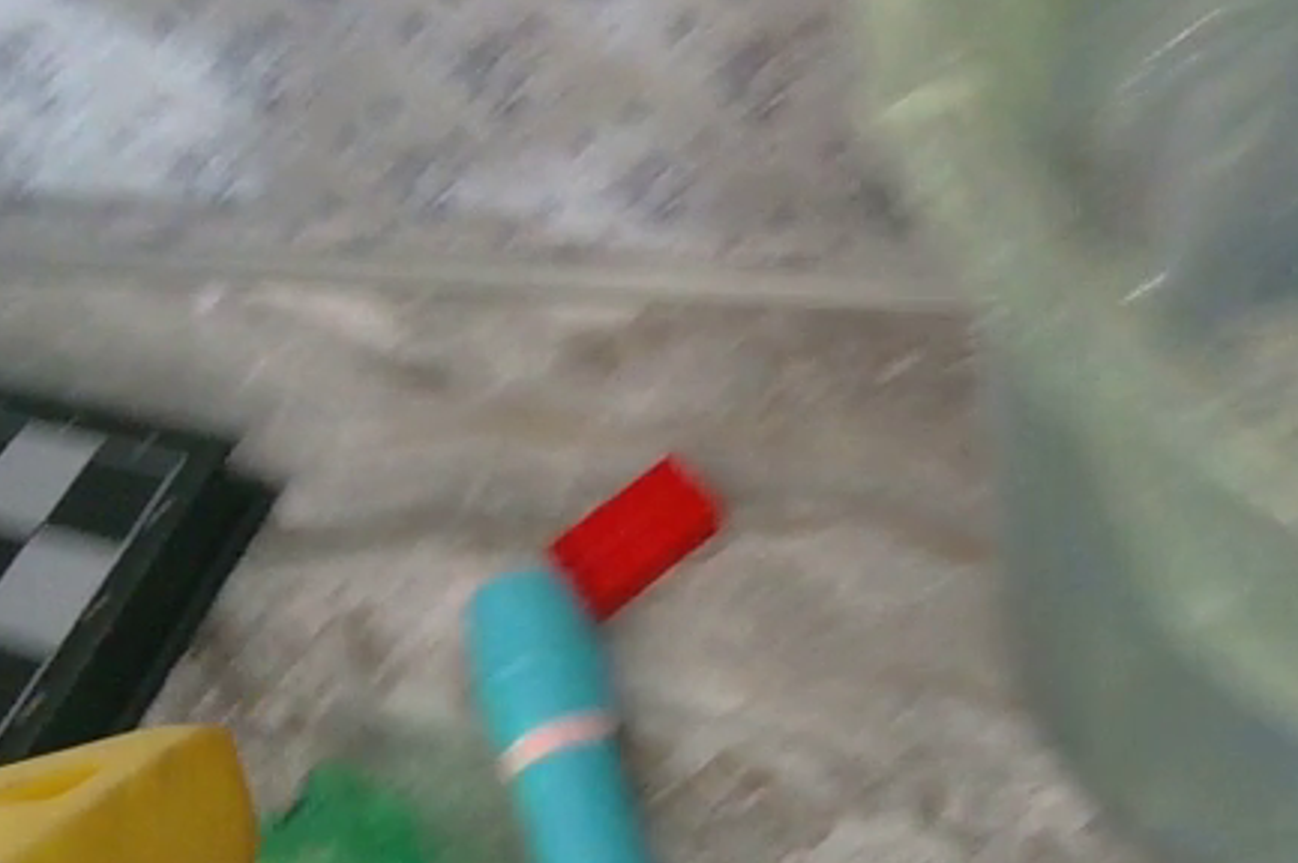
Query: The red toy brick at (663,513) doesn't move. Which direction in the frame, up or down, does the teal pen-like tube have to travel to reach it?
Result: Up.
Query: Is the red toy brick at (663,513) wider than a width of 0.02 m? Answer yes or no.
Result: Yes.
